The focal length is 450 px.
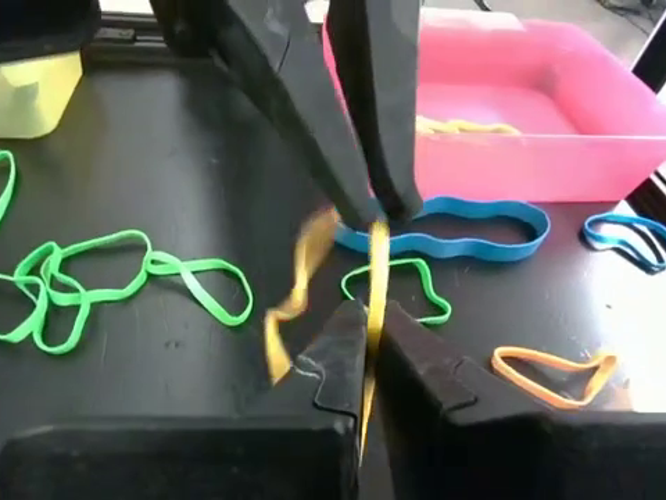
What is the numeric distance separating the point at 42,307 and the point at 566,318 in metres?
0.30

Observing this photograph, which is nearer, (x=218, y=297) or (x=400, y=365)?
(x=400, y=365)

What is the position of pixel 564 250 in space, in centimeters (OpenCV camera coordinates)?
(16.7, 0.0, 32.4)

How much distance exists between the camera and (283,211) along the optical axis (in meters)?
0.32

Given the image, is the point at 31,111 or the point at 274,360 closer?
the point at 274,360

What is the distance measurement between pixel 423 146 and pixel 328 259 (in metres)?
0.10

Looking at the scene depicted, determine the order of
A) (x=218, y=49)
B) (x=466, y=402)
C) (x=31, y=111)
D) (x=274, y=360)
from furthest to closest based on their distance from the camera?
(x=31, y=111) > (x=274, y=360) > (x=218, y=49) > (x=466, y=402)

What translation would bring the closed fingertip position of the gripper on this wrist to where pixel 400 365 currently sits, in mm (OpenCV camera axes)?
(1, 2, -33)

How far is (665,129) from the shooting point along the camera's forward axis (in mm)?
335

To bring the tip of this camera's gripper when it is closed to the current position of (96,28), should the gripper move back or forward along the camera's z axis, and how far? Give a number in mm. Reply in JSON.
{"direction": "forward", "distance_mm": 18}

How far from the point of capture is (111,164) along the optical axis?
0.33 metres

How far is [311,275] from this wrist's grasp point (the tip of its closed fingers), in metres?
0.17

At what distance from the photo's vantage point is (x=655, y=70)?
5.029 ft

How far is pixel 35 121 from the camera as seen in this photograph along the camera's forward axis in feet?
1.07

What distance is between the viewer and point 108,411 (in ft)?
0.70

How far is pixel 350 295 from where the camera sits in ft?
0.91

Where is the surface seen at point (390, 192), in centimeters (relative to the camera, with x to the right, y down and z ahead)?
(1.2, -1.2, 9.7)

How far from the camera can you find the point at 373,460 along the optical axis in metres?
0.21

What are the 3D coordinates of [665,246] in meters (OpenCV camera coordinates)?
(0.250, -0.003, 0.336)

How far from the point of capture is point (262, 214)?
312 mm

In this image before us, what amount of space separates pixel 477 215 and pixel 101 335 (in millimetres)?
259

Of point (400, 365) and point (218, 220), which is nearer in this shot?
point (400, 365)

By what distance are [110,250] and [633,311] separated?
1.104ft

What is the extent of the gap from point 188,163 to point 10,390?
18.8 centimetres

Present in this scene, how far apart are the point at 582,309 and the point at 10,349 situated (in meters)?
0.33

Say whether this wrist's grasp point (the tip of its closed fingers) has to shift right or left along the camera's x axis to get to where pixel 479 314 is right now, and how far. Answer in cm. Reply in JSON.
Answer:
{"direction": "right", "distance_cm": 8.0}

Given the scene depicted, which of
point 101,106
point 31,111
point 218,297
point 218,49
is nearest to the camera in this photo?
point 218,49
